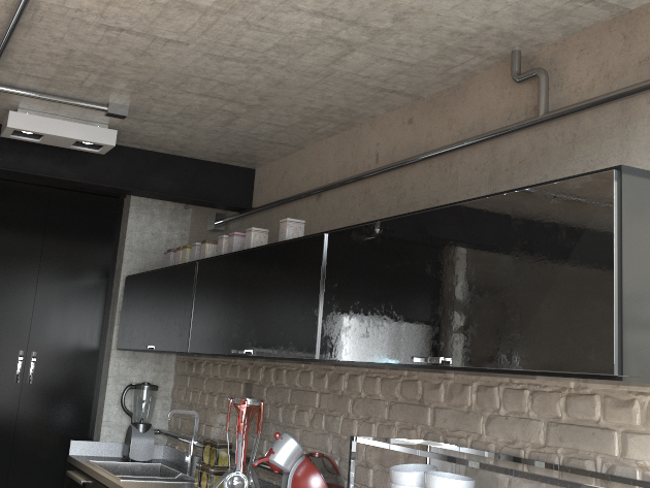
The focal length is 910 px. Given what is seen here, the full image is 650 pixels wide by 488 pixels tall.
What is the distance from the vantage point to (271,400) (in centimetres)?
418

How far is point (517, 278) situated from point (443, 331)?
31 centimetres

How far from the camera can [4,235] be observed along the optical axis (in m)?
5.23

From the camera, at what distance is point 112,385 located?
530cm

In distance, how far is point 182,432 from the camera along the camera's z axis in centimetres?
520

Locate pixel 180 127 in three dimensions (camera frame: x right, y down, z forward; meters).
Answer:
(-0.64, -0.51, 3.98)

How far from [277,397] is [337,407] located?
1.90 feet

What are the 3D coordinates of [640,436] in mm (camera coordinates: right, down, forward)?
(737, 446, 2240)

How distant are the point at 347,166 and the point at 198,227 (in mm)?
1875

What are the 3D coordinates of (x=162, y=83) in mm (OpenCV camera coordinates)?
(-606, -599, 3344)

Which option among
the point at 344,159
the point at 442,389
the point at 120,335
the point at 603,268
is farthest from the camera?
the point at 120,335

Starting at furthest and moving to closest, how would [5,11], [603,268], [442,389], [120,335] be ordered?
[120,335] → [442,389] → [5,11] → [603,268]

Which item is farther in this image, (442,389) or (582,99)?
(442,389)

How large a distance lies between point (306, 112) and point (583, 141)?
4.46ft

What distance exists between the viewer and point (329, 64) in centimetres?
301

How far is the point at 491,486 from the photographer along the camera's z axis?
2.68 metres

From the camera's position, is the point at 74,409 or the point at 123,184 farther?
the point at 74,409

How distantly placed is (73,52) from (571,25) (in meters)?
1.64

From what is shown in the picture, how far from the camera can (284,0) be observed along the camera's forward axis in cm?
249

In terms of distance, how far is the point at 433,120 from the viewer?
3.22m

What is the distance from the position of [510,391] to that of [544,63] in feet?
3.15

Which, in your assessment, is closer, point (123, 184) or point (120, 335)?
point (123, 184)

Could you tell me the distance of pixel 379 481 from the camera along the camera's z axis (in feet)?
10.7
